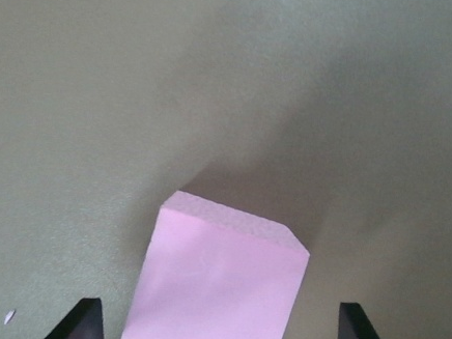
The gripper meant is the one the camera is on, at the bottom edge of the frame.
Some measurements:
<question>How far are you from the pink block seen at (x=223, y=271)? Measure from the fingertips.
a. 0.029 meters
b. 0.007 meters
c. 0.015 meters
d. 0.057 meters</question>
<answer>a</answer>
